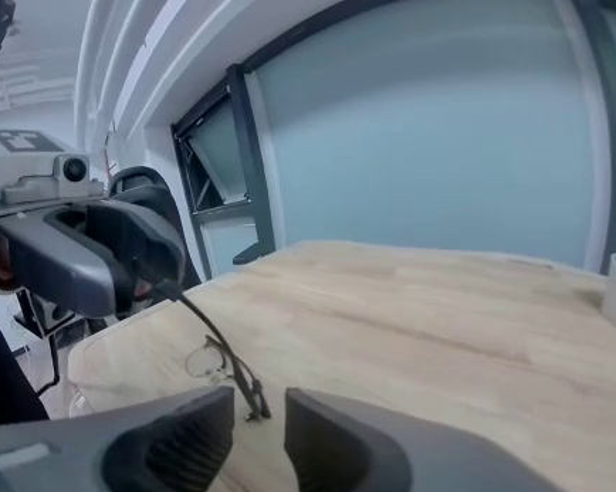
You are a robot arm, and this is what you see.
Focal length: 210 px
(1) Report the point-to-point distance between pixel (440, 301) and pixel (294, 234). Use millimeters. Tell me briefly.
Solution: Roughly 1107 mm in a straight line.
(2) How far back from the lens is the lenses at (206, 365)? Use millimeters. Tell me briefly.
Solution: Somewhere near 206 mm.
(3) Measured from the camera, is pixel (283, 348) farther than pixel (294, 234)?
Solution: no
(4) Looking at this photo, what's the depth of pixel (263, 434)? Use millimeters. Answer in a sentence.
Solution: That's 130 mm.
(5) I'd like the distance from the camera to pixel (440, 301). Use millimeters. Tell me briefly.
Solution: About 321 mm.
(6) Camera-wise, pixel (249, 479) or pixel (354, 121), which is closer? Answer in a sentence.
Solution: Pixel (249, 479) is closer.
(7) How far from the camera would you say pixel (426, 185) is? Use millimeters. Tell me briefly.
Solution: About 910 mm.
